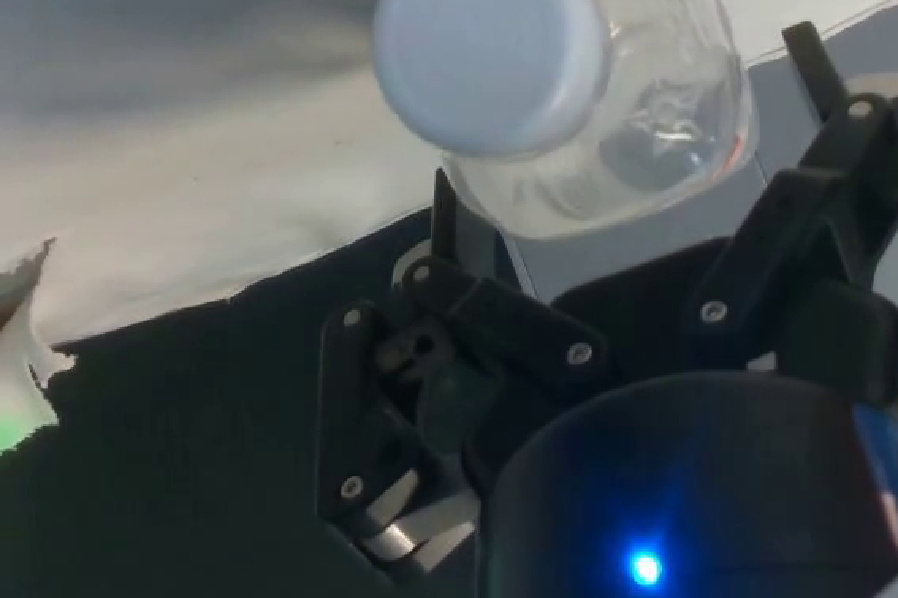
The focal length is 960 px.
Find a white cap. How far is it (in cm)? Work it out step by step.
Position in the image: (488, 41)
Endpoints: (372, 41), (608, 41)
Apparent span = 608 - 372 = 236 px
Real span ≈ 3.4 cm
Distance = focal length * real span / apparent span = 960 * 3.4 / 236 = 13.8 cm
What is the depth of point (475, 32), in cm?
13.4
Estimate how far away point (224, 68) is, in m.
0.21
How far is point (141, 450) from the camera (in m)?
0.90
